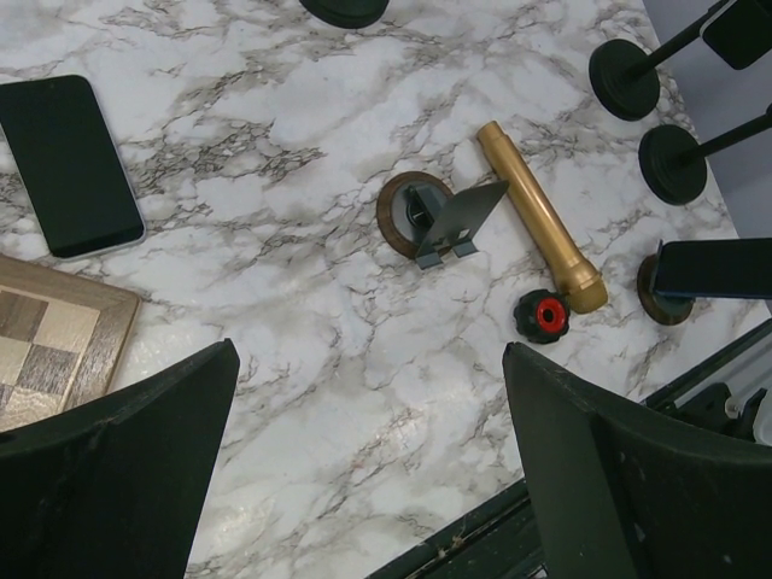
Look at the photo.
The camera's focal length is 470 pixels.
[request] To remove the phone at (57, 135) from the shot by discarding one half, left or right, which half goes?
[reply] left
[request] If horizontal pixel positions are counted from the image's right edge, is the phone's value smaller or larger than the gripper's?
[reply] larger
